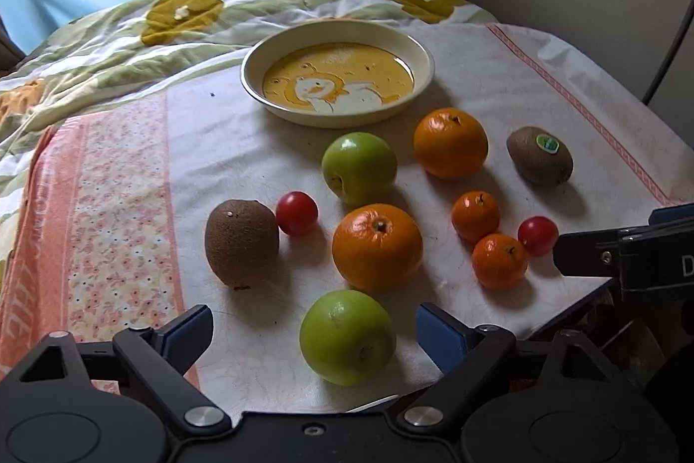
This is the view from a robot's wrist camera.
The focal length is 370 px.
What's the range from the camera to the red tomato at pixel (296,211)?
0.263 meters
What's the range from the camera to the big green apple at pixel (346,330)?
0.192 meters
What's the range from the camera to the cream plate?
0.418 meters
